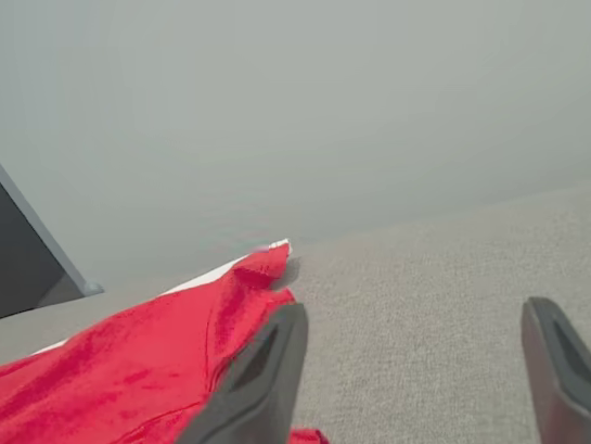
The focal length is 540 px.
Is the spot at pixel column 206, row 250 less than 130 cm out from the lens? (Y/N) Y.
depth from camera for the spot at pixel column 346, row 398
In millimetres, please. About 287 mm.
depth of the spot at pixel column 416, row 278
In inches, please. About 14.5 in.
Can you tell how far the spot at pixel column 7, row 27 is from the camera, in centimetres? About 80.2 cm.
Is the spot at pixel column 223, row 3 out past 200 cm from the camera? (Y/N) N.
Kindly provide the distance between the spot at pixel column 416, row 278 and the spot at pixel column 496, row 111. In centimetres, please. About 40.3 cm.
